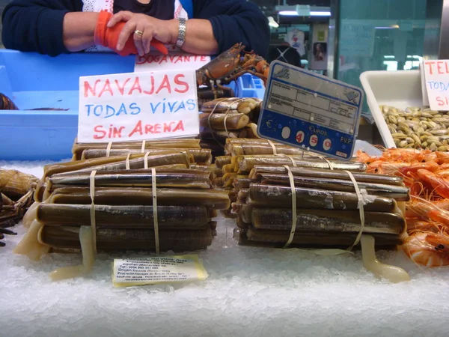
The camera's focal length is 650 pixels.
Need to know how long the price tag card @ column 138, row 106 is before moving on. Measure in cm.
12.3 cm
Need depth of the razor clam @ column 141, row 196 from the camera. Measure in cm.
55.8 cm
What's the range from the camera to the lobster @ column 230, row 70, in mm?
860 mm
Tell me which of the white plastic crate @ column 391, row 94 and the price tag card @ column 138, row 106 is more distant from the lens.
the white plastic crate
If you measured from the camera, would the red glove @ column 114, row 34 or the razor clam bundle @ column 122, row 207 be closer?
the razor clam bundle
